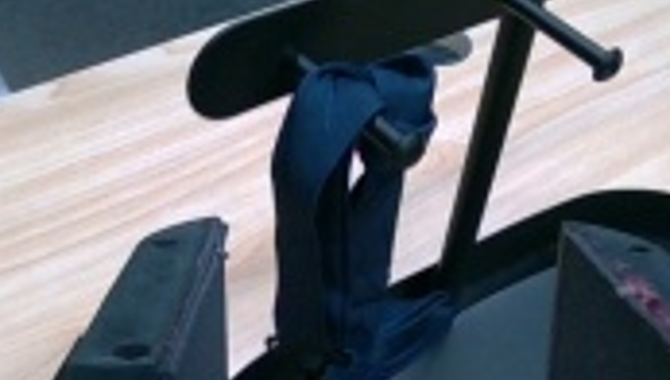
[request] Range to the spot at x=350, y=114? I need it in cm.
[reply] 17.4 centimetres
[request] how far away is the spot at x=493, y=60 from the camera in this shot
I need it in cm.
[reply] 27.2 centimetres
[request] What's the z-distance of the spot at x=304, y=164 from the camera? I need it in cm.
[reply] 17.4 centimetres
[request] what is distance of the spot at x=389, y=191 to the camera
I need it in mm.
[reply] 202 millimetres
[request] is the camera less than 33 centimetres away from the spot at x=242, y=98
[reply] Yep
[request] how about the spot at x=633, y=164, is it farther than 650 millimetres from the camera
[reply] Nope
